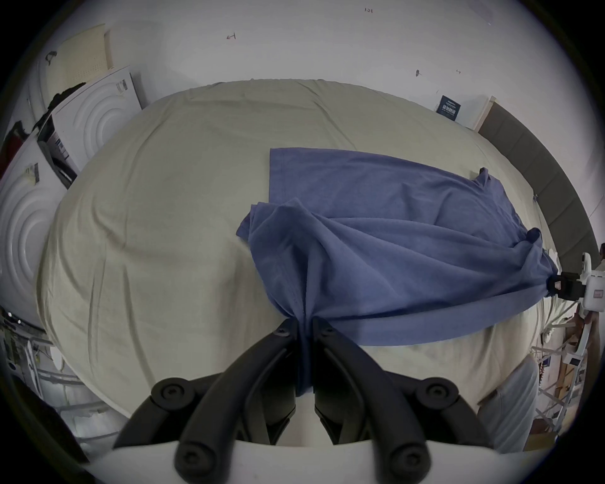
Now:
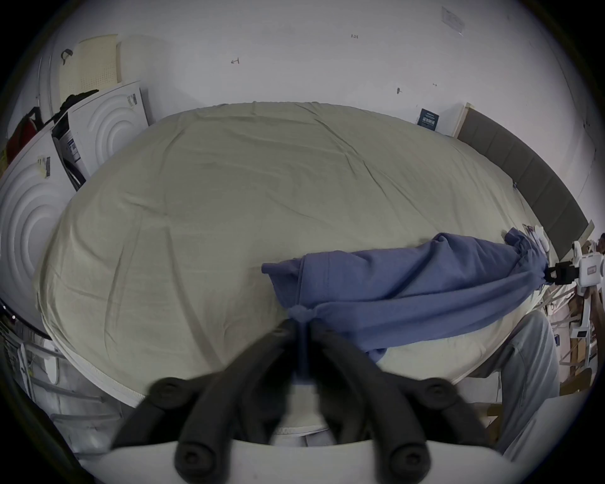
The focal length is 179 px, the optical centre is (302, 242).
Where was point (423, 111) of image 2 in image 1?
[443, 98]
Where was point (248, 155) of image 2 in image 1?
[215, 159]
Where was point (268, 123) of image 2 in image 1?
[254, 108]
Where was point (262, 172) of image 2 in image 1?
[223, 189]
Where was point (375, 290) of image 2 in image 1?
hidden
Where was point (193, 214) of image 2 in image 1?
[145, 251]
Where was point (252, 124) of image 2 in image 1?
[236, 110]
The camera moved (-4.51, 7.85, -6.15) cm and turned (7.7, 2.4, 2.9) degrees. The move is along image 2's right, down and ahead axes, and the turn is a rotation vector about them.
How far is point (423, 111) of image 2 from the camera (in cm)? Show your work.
Same point in image 1: (443, 98)
Lens distortion: too large to triangulate
Depth ≈ 82.7 cm
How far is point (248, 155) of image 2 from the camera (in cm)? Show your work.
Same point in image 1: (215, 159)
Lens distortion: too large to triangulate
Depth ≈ 30.6 cm
